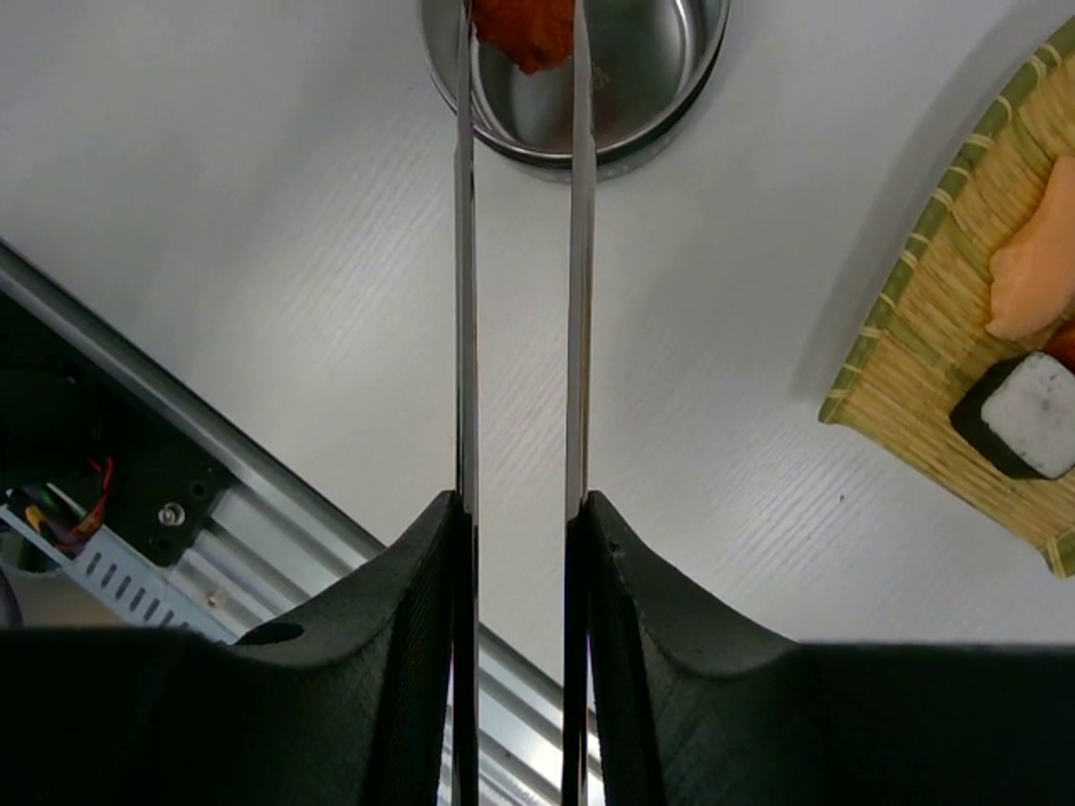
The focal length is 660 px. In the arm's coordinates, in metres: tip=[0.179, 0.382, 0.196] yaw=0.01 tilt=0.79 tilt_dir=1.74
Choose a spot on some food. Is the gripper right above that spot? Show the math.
Food: pixel (1032, 269)
Going straight down, the gripper lands at: (581, 414)
Gap right in the image ≈ 0.187 m
Gap up in the image ≈ 0.067 m
Image right, in the arm's axes = (cos(yaw), sin(yaw)) = (cos(0.01), sin(0.01)) = (1.000, 0.010)
Image up, in the arm's axes = (-sin(yaw), cos(yaw)) = (-0.010, 1.000)
Move = gap right * image right + gap up * image up = 0.187 * (1.000, 0.010) + 0.067 * (-0.010, 1.000) = (0.186, 0.069) m
New position = tip + move = (0.179, 0.382) + (0.186, 0.069) = (0.365, 0.451) m
Distance to move = sqrt(0.186^2 + 0.069^2) = 0.198 m
Lined up (within 0.02 m)? 0.198 >= 0.02, so no
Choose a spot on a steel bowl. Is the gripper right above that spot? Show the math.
Steel bowl: pixel (655, 49)
Going straight down, the gripper lands at: (581, 414)
Gap right in the image ≈ 0.032 m
Gap up in the image ≈ 0.165 m
Image right, in the arm's axes = (cos(yaw), sin(yaw)) = (cos(0.01), sin(0.01)) = (1.000, 0.010)
Image up, in the arm's axes = (-sin(yaw), cos(yaw)) = (-0.010, 1.000)
Move = gap right * image right + gap up * image up = 0.032 * (1.000, 0.010) + 0.165 * (-0.010, 1.000) = (0.030, 0.165) m
New position = tip + move = (0.179, 0.382) + (0.030, 0.165) = (0.209, 0.547) m
Distance to move = sqrt(0.030^2 + 0.165^2) = 0.168 m
Lined up (within 0.02 m)? 0.168 >= 0.02, so no
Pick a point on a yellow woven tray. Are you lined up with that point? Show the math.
Yellow woven tray: pixel (924, 345)
Going straight down, the gripper lands at: (581, 414)
Gap right in the image ≈ 0.147 m
Gap up in the image ≈ 0.036 m
Image right, in the arm's axes = (cos(yaw), sin(yaw)) = (cos(0.01), sin(0.01)) = (1.000, 0.010)
Image up, in the arm's axes = (-sin(yaw), cos(yaw)) = (-0.010, 1.000)
Move = gap right * image right + gap up * image up = 0.147 * (1.000, 0.010) + 0.036 * (-0.010, 1.000) = (0.147, 0.037) m
New position = tip + move = (0.179, 0.382) + (0.147, 0.037) = (0.326, 0.419) m
Distance to move = sqrt(0.147^2 + 0.037^2) = 0.152 m
Lined up (within 0.02 m)? 0.152 >= 0.02, so no
